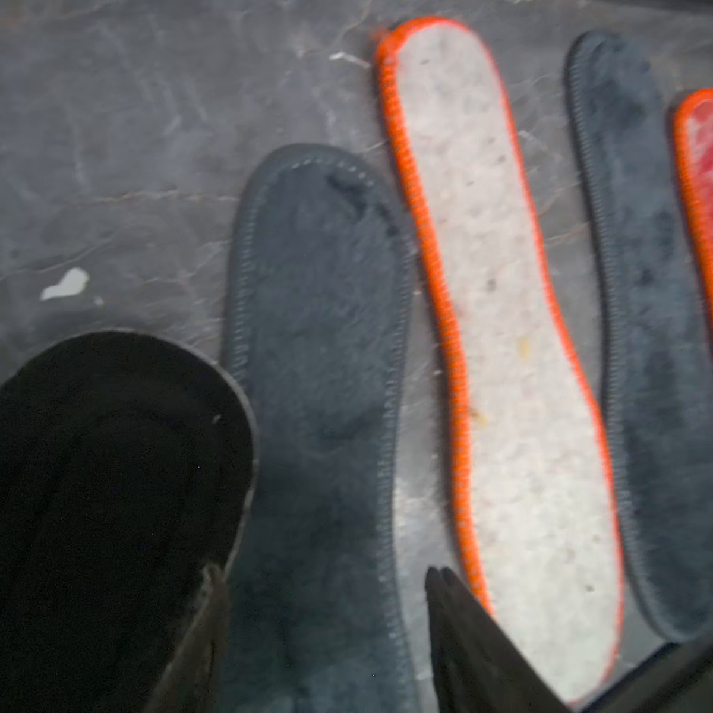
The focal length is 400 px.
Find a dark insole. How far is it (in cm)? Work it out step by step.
Pixel: (663, 417)
Opposite edges: (607, 34), (695, 635)
Span in pixels = √((695 − 607)² + (635 − 34)²) = 607 px
True span ≈ 26.4 cm
Distance from the camera = focal length × true span / span in pixels = 400 × 26.4 / 607 = 17.4 cm
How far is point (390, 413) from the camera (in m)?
0.135
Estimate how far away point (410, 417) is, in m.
0.143
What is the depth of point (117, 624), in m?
0.101
